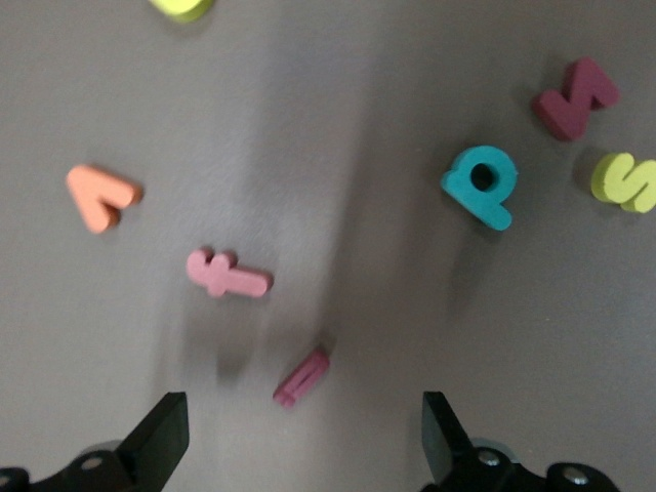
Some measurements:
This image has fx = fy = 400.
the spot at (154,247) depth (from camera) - 16.4 centimetres.
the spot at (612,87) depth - 14.9 centimetres.
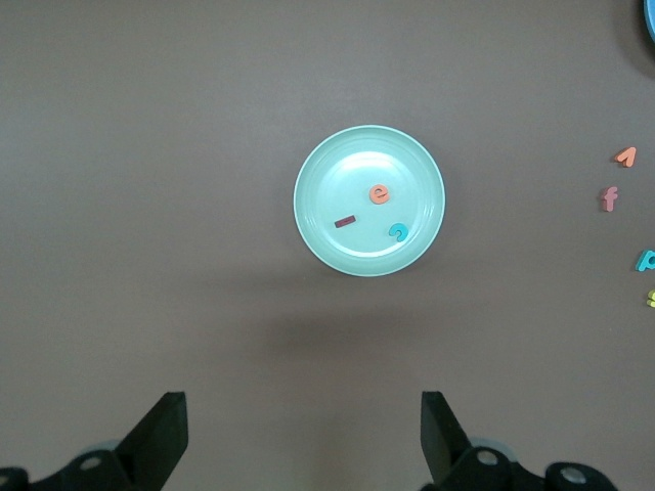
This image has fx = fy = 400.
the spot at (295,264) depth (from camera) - 55.8 centimetres.
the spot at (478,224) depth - 54.6 centimetres.
